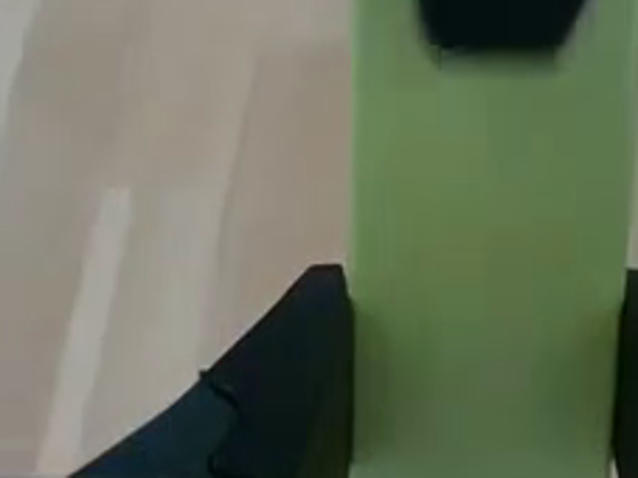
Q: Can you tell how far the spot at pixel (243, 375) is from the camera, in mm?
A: About 78 mm
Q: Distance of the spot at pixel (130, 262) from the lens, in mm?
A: About 304 mm
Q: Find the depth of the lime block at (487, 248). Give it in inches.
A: About 3.7 in
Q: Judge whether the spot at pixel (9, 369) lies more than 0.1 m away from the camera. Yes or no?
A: Yes
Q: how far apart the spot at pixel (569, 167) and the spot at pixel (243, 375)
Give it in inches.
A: About 1.5 in
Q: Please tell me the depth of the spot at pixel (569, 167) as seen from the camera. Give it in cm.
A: About 9.0 cm
